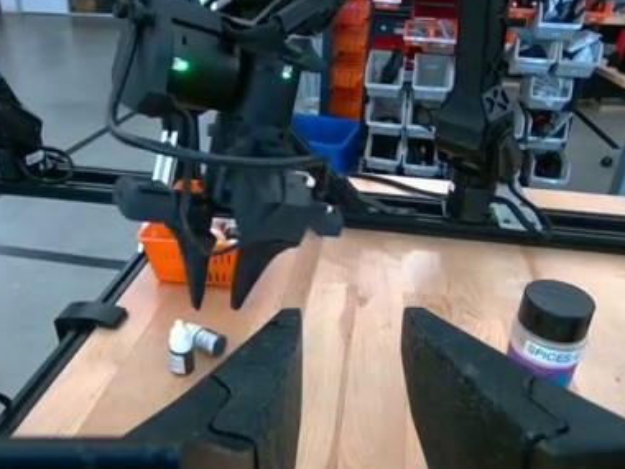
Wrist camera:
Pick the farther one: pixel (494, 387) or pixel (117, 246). pixel (117, 246)
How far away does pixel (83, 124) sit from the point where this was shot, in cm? 346
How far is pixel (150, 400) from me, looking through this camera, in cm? 41
